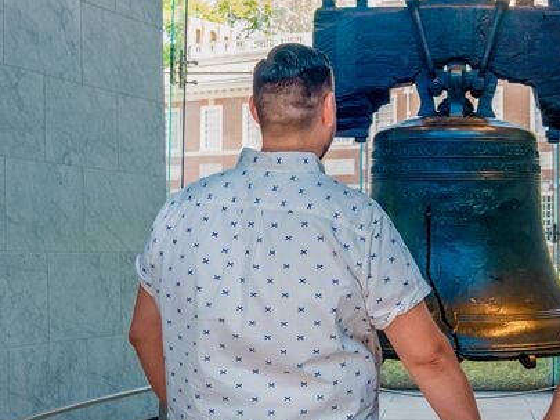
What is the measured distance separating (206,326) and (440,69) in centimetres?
143

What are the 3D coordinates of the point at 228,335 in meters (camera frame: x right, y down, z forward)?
(-0.08, 0.21, 1.81)

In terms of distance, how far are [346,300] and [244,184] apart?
0.27m

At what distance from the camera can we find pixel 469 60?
295 centimetres

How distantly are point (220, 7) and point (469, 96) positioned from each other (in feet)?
88.9

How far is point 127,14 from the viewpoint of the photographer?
787 cm

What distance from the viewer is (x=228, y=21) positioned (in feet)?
97.5

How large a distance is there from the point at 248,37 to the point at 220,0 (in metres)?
5.36

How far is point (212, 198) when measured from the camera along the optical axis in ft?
6.19

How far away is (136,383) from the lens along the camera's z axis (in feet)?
26.2

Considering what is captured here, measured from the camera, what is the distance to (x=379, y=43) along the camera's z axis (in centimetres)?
304

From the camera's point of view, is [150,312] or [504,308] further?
[504,308]

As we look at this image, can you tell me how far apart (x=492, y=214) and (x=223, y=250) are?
1.42 m

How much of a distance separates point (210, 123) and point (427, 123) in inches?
1078

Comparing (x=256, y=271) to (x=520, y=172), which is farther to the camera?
(x=520, y=172)

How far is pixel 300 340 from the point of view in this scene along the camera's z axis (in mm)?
1783

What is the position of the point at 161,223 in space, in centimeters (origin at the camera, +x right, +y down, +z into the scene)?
(-21, 2, 197)

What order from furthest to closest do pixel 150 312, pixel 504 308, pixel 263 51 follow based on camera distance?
1. pixel 263 51
2. pixel 504 308
3. pixel 150 312

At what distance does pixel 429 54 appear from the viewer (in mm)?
2966

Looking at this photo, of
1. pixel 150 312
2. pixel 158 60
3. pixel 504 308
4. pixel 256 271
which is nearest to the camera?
pixel 256 271

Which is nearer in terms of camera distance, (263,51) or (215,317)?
(215,317)

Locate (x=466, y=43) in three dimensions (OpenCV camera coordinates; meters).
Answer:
(0.52, -0.46, 2.93)

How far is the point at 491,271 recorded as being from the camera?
116 inches
